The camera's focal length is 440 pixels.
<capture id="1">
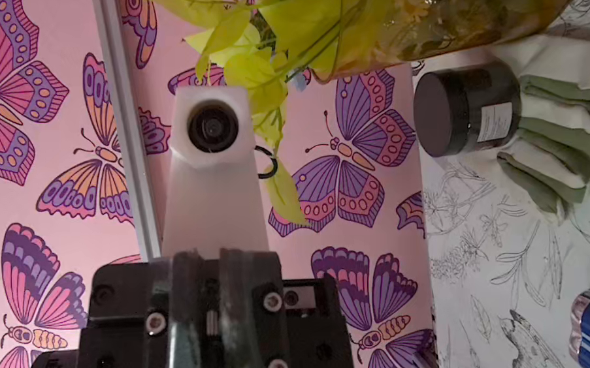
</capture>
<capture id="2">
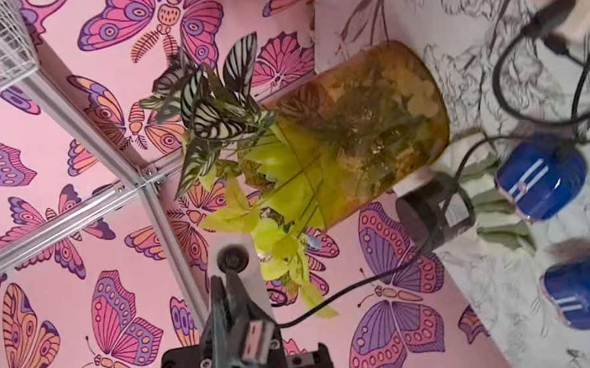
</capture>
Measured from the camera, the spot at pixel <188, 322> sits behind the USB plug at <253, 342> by 603 millimeters.
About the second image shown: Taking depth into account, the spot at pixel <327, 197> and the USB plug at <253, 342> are 300 millimeters apart.
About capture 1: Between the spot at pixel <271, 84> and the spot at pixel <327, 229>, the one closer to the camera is the spot at pixel <271, 84>.
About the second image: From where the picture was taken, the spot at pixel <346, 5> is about 583 millimeters away.
